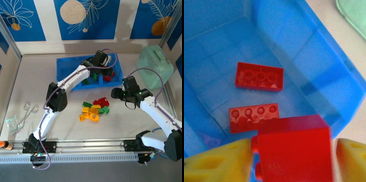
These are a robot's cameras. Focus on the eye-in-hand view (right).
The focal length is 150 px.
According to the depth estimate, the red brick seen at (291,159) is 7.6 centimeters from the camera.
